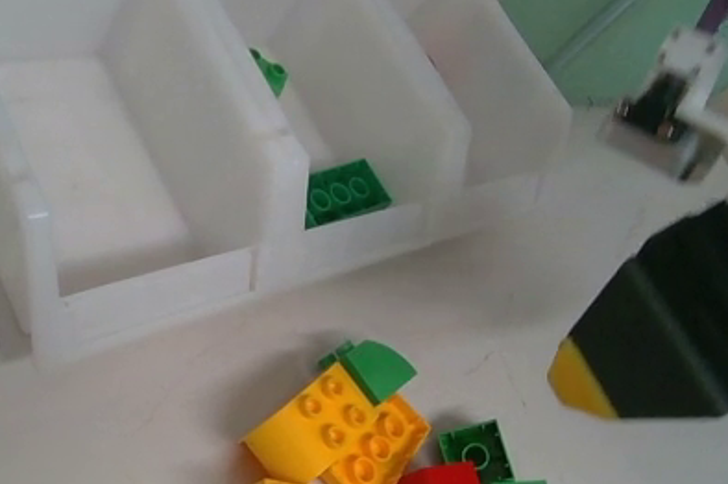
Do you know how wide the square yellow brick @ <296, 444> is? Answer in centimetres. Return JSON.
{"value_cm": 3.1}
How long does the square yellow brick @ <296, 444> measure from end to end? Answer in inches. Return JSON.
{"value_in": 2.1}
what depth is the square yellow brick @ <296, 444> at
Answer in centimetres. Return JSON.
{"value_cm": 30.4}
